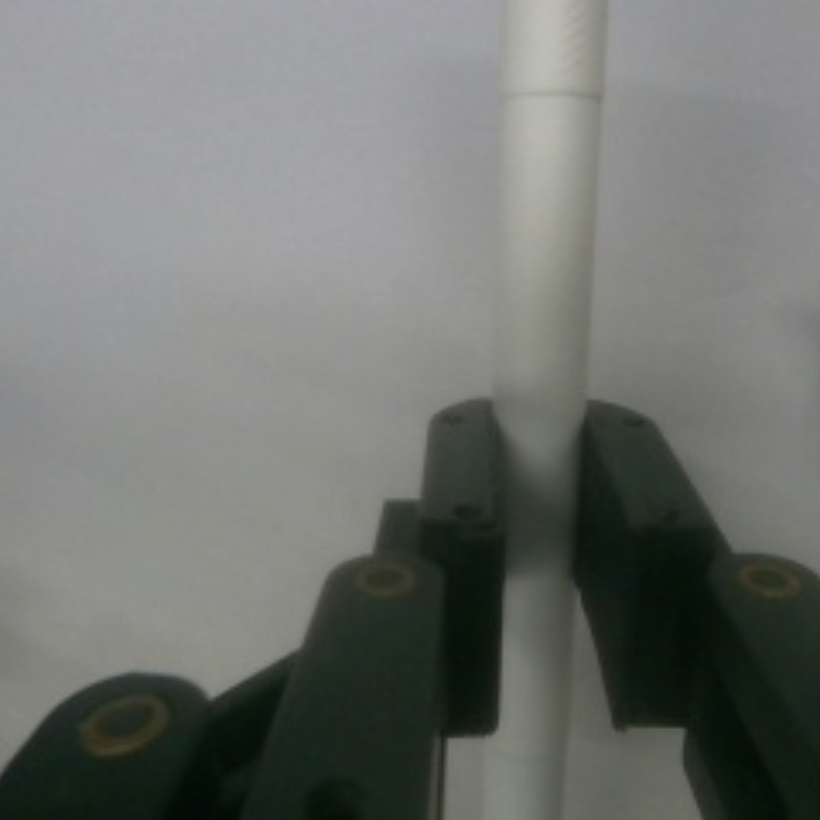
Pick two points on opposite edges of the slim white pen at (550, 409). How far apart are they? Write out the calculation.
True size: about 1.1 cm
Edge pixels: (495, 407), (584, 411)
Apparent size = sqrt((584 - 495)^2 + (411 - 407)^2) = 89 px
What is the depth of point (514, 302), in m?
0.085
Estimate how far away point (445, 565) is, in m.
0.072
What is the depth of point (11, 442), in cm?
17.9
